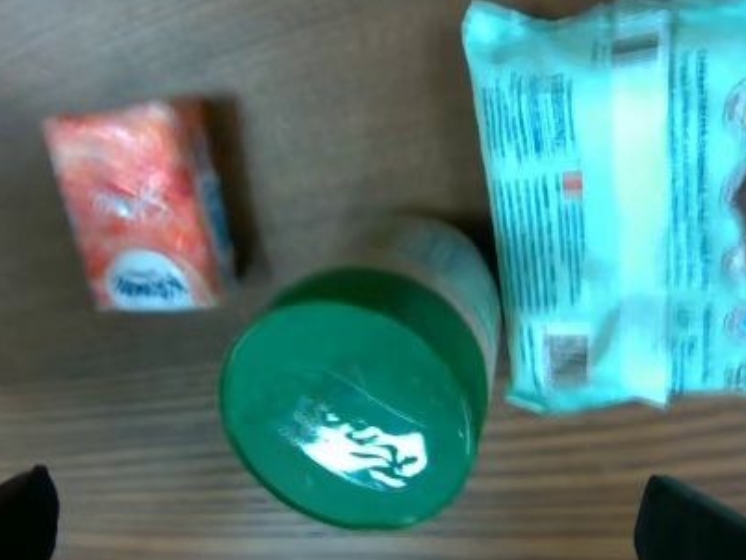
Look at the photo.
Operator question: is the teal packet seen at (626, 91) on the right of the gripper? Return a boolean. True
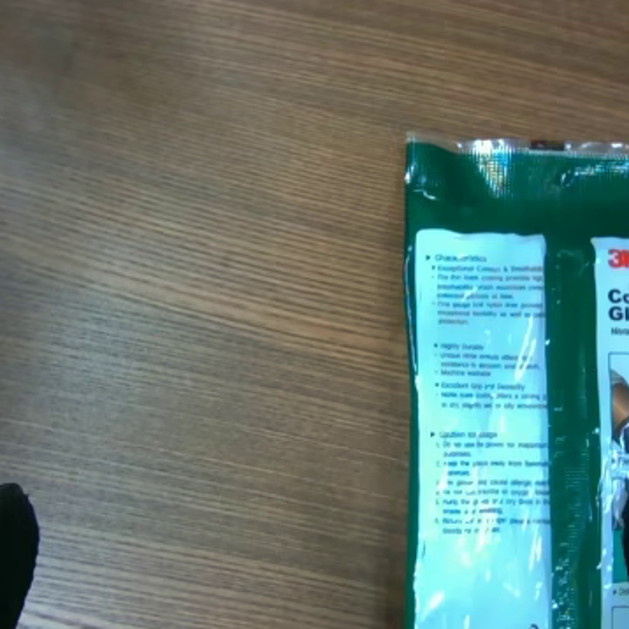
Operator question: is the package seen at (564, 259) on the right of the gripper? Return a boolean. True
